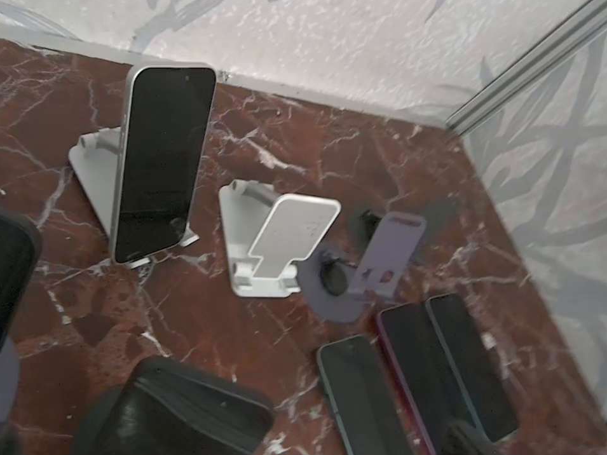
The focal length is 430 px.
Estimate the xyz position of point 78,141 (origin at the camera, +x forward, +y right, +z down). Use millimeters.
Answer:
(360, -207, -74)

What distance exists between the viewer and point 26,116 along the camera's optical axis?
33.9cm

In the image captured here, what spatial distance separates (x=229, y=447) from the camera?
210 mm

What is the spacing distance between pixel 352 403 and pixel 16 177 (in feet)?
1.129

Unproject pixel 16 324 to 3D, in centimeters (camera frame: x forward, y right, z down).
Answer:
(27.3, -20.2, 6.4)

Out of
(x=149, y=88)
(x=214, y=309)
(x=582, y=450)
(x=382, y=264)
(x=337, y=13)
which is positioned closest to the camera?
(x=149, y=88)

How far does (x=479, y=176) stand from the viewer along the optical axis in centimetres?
77.8

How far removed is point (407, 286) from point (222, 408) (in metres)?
0.378

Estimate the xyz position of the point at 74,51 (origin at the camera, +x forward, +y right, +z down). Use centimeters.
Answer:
(41.2, -24.4, -17.5)

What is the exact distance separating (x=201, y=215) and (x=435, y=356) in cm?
29.1

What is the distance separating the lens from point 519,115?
78.7 cm

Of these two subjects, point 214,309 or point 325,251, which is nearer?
point 214,309

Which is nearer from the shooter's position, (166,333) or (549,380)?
(166,333)

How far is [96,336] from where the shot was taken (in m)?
0.303

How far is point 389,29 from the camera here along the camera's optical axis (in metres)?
0.600

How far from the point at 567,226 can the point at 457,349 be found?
1.109ft

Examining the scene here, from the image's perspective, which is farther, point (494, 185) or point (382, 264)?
point (494, 185)

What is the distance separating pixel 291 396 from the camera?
0.382 m

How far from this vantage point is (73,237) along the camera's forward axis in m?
0.322

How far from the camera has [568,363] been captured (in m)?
0.665

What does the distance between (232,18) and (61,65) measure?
0.670 feet

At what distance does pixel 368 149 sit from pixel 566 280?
0.371 meters

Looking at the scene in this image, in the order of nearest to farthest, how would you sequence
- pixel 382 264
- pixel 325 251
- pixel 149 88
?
pixel 149 88, pixel 382 264, pixel 325 251
